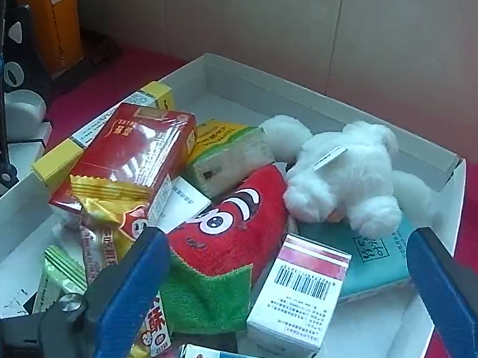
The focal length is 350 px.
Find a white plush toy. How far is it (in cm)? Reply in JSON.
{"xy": [355, 185], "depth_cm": 17.1}
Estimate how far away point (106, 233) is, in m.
0.109
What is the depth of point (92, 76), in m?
0.342
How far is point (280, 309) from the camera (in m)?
0.128
